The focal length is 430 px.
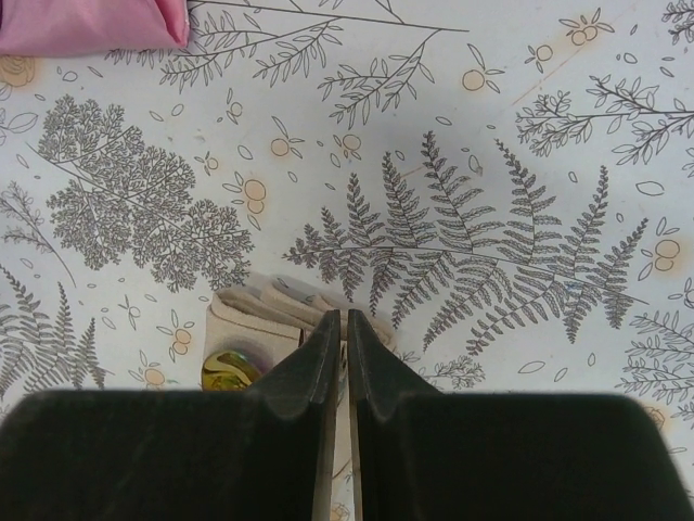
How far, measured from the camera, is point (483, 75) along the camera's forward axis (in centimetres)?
17.1

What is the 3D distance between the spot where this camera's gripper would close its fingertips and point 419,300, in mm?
64

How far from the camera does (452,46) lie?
0.557ft

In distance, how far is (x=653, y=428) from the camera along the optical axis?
33 millimetres

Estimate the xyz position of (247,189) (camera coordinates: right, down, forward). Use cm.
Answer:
(-4.8, -3.7, 20.5)

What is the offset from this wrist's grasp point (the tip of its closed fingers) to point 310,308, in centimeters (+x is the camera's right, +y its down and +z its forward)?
(-1.6, 0.1, 5.2)

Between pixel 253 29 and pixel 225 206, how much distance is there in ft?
0.264

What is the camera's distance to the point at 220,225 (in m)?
0.214

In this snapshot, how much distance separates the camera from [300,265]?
21.1 centimetres

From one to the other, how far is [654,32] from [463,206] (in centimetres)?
9.2

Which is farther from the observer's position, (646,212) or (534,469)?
(646,212)

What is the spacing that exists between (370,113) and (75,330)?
215mm

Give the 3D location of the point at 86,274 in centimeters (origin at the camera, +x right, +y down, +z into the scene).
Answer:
(-14.9, 0.5, 24.0)

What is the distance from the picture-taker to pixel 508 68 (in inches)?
6.61

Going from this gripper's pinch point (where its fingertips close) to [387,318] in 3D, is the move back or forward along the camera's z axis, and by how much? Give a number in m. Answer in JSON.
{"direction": "forward", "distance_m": 0.060}

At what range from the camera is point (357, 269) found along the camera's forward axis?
0.205 m

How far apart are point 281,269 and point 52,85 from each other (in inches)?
5.81

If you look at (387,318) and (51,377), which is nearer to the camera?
(387,318)

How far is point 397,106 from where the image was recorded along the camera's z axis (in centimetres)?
18.1

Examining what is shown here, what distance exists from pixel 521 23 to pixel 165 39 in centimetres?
14.3

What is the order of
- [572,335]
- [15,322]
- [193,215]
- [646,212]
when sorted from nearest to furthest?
[646,212] → [572,335] → [193,215] → [15,322]

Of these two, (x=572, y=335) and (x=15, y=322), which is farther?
(x=15, y=322)

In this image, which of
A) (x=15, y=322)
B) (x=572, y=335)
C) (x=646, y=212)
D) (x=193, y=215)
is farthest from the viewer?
(x=15, y=322)

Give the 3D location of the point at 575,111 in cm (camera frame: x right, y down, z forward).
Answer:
(9.0, -6.1, 16.7)

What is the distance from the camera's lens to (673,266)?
0.175m

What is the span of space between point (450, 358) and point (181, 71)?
0.611 feet

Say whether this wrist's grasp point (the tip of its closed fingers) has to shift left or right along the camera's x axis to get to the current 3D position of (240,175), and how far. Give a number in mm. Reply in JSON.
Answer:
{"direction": "left", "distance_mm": 50}
